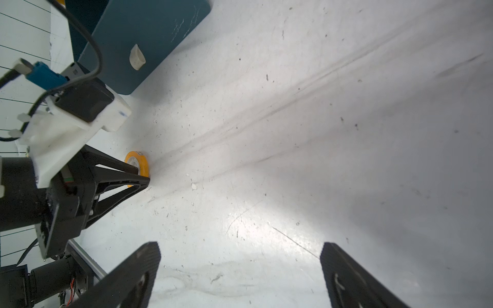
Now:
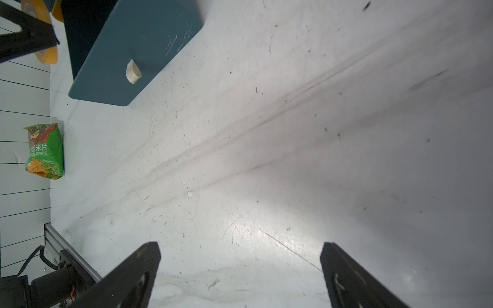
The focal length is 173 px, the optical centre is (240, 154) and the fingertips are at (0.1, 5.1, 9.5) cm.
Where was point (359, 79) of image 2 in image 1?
[381, 66]
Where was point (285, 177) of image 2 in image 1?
[296, 170]
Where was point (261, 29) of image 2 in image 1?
[274, 12]
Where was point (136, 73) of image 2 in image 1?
[141, 59]
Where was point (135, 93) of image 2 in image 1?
[138, 81]
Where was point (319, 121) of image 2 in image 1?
[335, 110]
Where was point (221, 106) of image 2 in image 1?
[229, 95]
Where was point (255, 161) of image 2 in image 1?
[264, 153]
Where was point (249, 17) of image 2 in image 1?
[261, 0]
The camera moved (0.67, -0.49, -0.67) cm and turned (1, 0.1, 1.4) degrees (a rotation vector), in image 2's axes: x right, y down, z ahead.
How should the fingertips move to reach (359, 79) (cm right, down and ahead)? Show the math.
Match in image 1: (381, 66)
Lens distortion: small
Without the rotation = (381, 66) rotated by (-1, -0.1, -1.4) degrees = (377, 67)
Disparity in x = 377 - 359 = 18 px
Pixels from centre = 377 - 240 = 137 px
Depth = (focal length * move right - pixels from centre * move ahead) / disparity = (173 * 0.67 - 137 * (-0.67)) / 18 = (115.91 - (-91.79)) / 18 = 207.7 / 18 = 11.5 cm
Right of the camera ≈ 7.9 cm
Down from the camera ≈ -4.7 cm
Offset = (right, down, depth) - fingertips = (7.9, -4.7, 11.5) - (0.1, 5.1, 9.5) = (7.8, -9.8, 2.0) cm
Between the fingers? no
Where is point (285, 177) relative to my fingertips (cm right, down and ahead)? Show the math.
Match in image 1: (296, 170)
Lens distortion: small
Without the rotation = (296, 170) rotated by (-1, -0.1, -1.4) degrees = (296, 172)
Disparity in x = 296 - 285 = 11 px
Pixels from centre = 296 - 240 = 56 px
Depth = (focal length * move right - pixels from centre * move ahead) / disparity = (173 * 0.67 - 56 * (-0.67)) / 11 = (115.91 - (-37.52)) / 11 = 153.43 / 11 = 13.9 cm
Right of the camera = (x - centre x) * depth / focal length = (285 - 240) * 13.9 / 173 = 3.6 cm
Down from the camera = (y - centre y) * depth / focal length = (177 - 154) * 13.9 / 173 = 1.8 cm
Offset = (right, down, depth) - fingertips = (3.6, 1.8, 13.9) - (0.1, 5.1, 9.5) = (3.5, -3.3, 4.4) cm
Between the fingers? no
